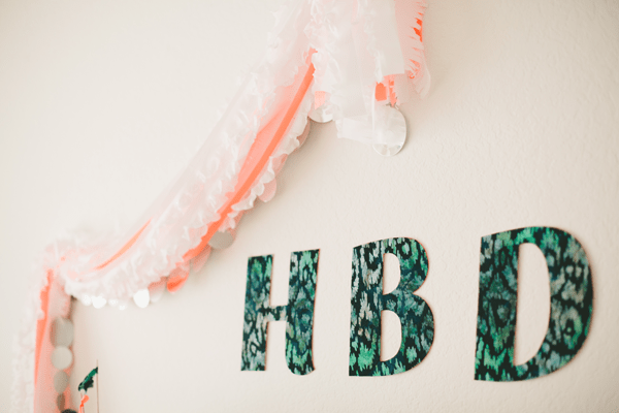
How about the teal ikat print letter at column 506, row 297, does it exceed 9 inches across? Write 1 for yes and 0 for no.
0

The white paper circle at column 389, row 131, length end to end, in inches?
3.0

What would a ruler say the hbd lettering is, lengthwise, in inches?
20.1

